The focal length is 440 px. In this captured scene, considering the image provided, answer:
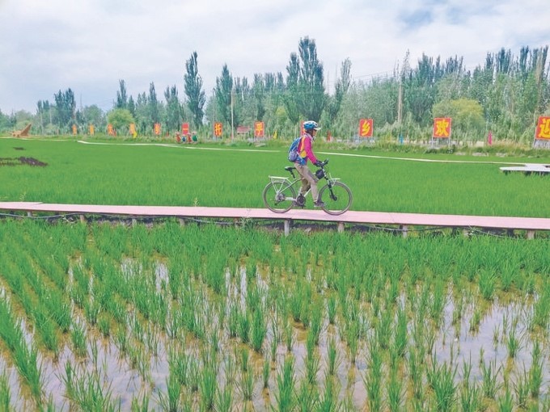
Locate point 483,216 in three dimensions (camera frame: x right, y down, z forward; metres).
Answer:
(3.55, 0.19, 7.52)

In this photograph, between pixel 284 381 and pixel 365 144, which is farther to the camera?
pixel 365 144

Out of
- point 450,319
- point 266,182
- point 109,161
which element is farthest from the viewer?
point 109,161

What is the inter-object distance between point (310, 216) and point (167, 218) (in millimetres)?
2581

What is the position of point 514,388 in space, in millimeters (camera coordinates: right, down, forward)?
(1599, 1221, 2941)

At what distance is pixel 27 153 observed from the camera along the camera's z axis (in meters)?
27.3

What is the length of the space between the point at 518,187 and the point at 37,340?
11.4m

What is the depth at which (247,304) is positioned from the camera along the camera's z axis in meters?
4.38

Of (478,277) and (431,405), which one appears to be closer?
(431,405)

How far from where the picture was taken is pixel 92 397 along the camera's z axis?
2.71 m

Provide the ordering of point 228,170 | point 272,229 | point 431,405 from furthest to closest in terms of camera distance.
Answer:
point 228,170
point 272,229
point 431,405

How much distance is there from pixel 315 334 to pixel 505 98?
192 ft

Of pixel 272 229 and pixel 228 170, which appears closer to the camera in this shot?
pixel 272 229

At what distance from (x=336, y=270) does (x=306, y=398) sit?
2915mm

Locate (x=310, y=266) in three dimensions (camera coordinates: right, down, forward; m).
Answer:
(0.48, 0.81, 5.83)

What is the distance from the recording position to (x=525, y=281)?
487 cm

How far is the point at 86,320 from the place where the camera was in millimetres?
4102

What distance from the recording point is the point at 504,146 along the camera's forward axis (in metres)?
27.5

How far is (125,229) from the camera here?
744 centimetres

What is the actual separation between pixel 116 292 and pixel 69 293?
0.47 m

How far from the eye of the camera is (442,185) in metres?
12.0

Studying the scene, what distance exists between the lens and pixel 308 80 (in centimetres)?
4559

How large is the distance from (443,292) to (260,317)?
6.97 ft
